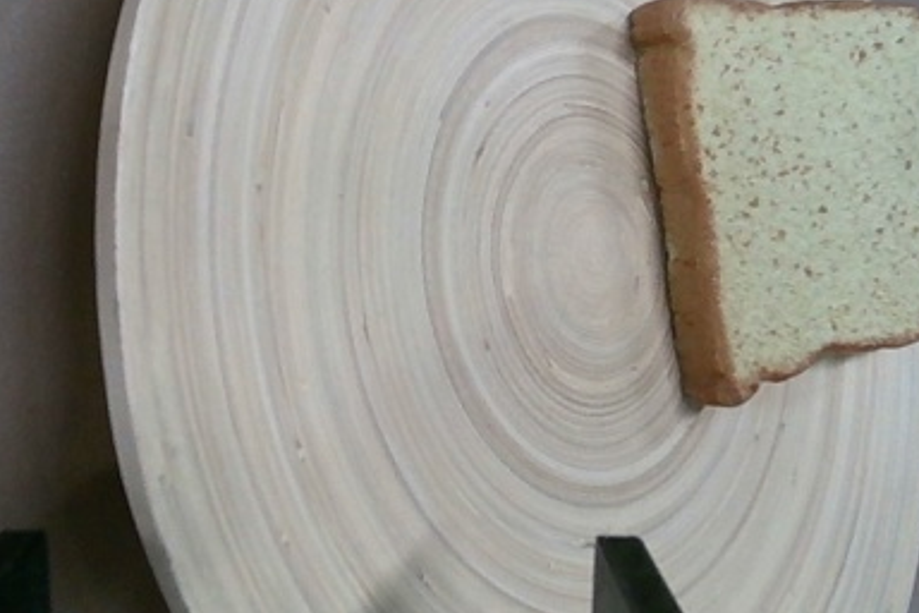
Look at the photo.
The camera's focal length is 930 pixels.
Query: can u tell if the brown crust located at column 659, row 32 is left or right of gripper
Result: right
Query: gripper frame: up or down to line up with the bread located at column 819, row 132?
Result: up
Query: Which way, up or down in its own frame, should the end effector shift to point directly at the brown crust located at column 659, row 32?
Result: up
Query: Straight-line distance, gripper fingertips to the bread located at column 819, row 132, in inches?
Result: around 7.9 in
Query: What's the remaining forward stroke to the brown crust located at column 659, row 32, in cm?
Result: around 10.5 cm
